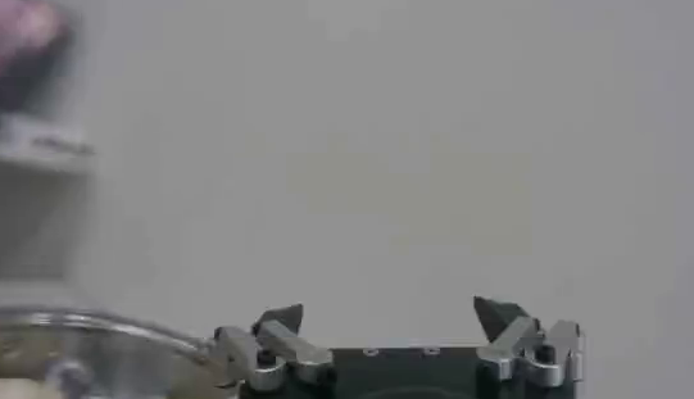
| distance from the surface at (81, 249) to the surface at (466, 270) | 71.8 centimeters |
| relative depth the surface at (466, 270) wrt the surface at (622, 380) | 9.3 centimeters |
| farther item, the surface at (25, 62) vs the surface at (394, 118) | The surface at (25, 62) |
| the surface at (39, 171) depth | 89.9 centimeters |
| point-to-point distance the surface at (394, 118)–the surface at (317, 196) | 15.2 centimeters |
| the surface at (81, 249) camera range | 80.9 centimeters |
| the surface at (317, 196) depth | 59.7 centimeters |
